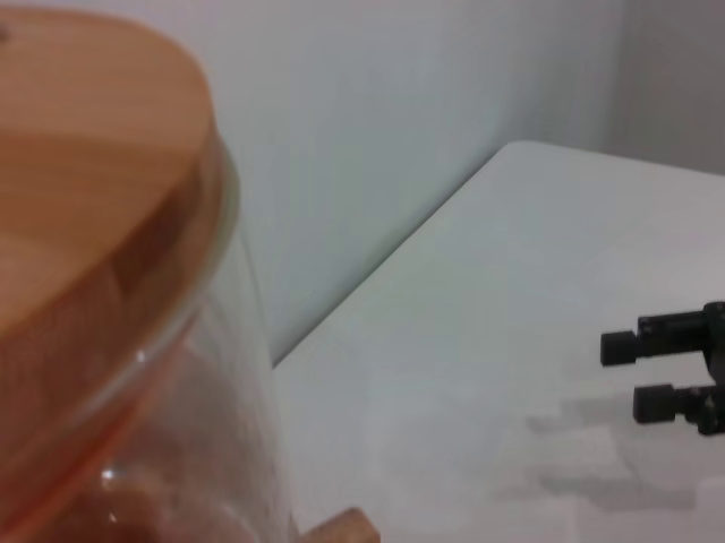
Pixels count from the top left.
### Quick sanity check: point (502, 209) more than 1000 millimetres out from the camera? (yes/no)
no

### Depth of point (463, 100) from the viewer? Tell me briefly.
Maybe 689 millimetres.

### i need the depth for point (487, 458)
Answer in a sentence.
That's 452 millimetres.

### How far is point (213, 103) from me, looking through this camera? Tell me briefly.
416 millimetres, roughly.

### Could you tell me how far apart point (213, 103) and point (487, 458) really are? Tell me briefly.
Looks like 284 millimetres.

